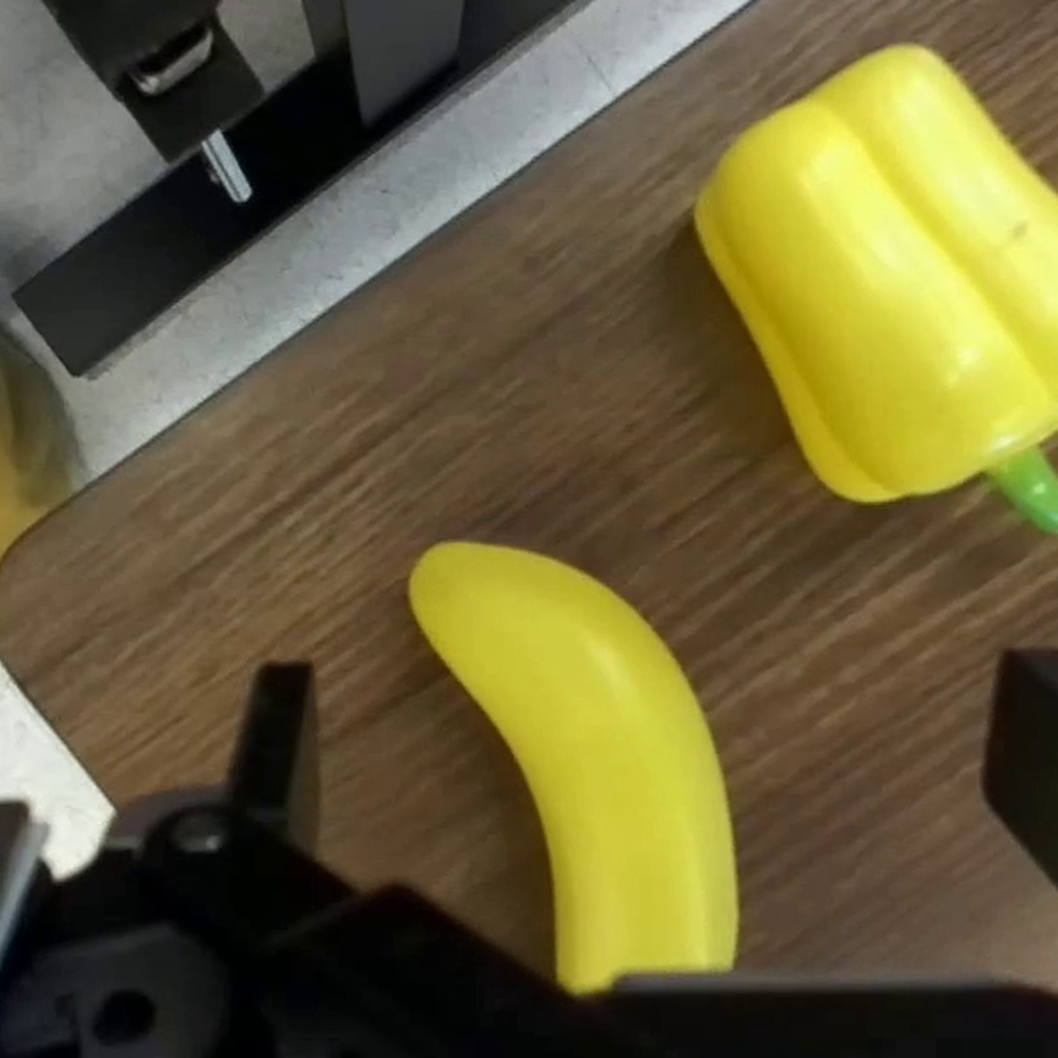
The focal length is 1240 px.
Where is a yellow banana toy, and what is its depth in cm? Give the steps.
Pixel: (626, 749)
Edge pixels: (524, 780), (701, 709)
Size in pixels = √((701 - 524)² + (780 - 709)²) = 191 px
True size ≈ 3.0 cm
Distance = focal length · true size / size in pixels = 1240 · 3.0 / 191 = 19.5 cm
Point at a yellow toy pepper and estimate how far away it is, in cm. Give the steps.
Pixel: (921, 279)
Edge pixels: (748, 129), (1044, 441)
Size in pixels = √((1044 - 748)² + (441 - 129)²) = 430 px
True size ≈ 5.8 cm
Distance = focal length · true size / size in pixels = 1240 · 5.8 / 430 = 16.7 cm
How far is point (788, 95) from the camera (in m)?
0.202
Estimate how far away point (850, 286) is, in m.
0.166
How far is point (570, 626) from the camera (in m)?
0.194
